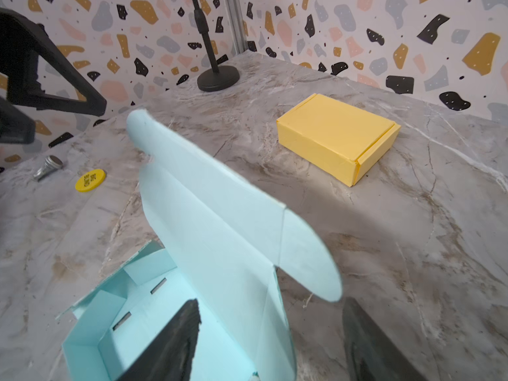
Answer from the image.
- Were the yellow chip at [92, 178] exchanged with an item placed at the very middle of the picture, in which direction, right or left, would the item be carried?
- left
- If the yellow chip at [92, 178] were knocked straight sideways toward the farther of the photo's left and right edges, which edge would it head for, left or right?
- right
